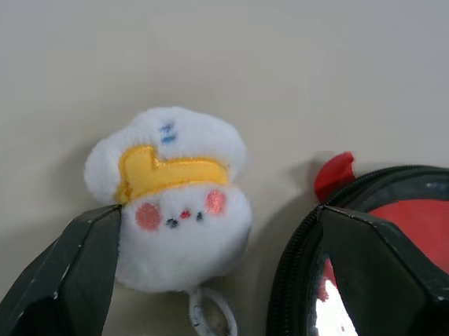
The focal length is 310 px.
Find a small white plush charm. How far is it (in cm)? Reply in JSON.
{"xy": [170, 166], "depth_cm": 10.4}
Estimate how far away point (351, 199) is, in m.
0.134
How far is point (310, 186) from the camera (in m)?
0.151
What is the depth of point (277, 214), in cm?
14.1
